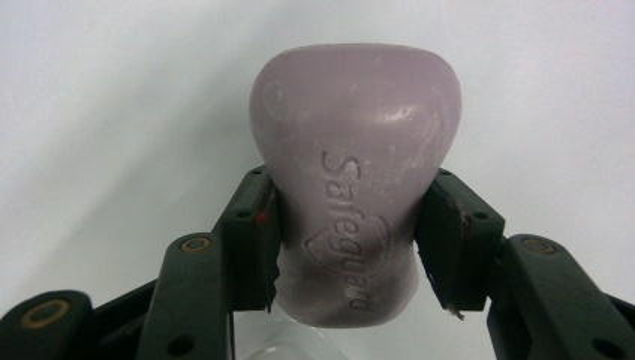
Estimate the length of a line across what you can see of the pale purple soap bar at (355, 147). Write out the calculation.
Actual span ~ 7.5 cm
Endpoints: (355, 45), (355, 326)
Span in the image = 326 - 45 = 281 px
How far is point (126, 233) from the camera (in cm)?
14.7
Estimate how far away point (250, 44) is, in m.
0.141
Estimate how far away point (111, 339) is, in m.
0.060
